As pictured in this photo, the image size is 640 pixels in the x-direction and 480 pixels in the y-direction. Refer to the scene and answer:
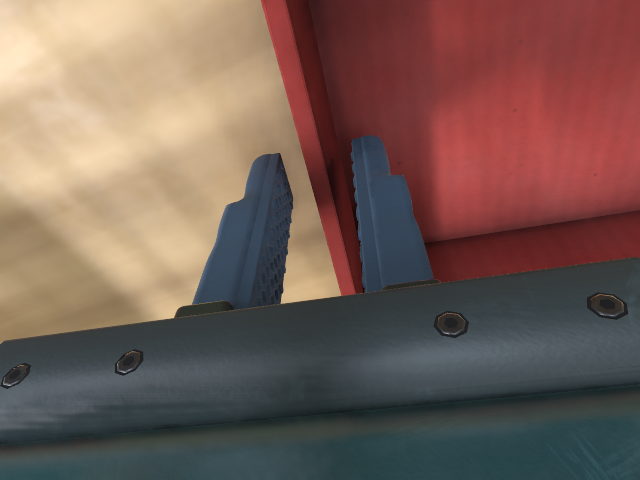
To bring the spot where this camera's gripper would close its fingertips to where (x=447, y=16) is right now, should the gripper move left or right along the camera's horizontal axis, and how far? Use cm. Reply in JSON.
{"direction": "right", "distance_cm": 4.6}

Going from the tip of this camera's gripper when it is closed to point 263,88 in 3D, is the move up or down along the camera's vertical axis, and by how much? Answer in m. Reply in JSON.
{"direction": "up", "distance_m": 0.037}

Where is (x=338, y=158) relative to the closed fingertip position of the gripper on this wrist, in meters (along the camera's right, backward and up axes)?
(0.007, -0.023, 0.009)

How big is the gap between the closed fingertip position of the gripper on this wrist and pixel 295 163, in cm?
4.4

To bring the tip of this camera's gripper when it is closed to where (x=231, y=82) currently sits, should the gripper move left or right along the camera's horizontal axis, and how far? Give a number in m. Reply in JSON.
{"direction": "left", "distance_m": 0.036}

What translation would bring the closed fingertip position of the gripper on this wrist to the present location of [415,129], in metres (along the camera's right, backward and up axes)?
(0.041, -0.028, 0.022)

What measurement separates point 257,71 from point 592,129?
14.4 cm

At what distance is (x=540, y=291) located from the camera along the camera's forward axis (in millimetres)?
60

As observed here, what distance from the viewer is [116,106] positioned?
0.577ft

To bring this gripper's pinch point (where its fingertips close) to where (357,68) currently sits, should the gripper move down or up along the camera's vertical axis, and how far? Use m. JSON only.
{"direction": "up", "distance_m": 0.042}

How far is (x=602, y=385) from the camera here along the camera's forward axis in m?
0.050

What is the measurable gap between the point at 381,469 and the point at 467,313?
2.5 centimetres

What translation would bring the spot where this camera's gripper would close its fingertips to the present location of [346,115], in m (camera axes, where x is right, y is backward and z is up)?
(0.011, -0.024, 0.027)

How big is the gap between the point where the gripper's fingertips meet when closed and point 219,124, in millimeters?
59

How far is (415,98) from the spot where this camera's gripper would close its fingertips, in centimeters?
5.4

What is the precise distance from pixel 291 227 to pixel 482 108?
4.14 inches

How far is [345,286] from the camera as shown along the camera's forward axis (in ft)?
0.546

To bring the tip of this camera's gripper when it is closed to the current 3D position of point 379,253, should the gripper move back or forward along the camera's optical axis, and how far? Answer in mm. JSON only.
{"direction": "back", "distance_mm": 58}

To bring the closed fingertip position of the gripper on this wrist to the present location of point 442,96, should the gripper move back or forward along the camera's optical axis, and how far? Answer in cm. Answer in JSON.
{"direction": "forward", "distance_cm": 1.8}

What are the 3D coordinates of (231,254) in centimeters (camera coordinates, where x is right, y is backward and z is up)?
(-2.2, -10.4, -0.4)
